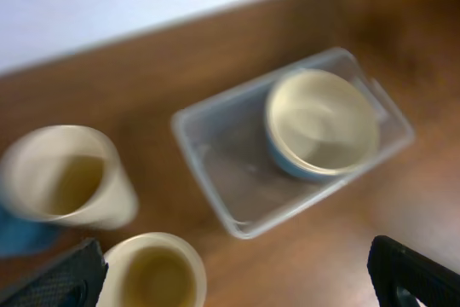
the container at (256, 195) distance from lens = 17.6 in.
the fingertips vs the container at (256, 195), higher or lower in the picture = Lower.
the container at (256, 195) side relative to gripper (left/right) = Right.
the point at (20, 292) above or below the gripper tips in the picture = Below.
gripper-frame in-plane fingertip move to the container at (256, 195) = Right: 1.1 in; down: 7.3 in.
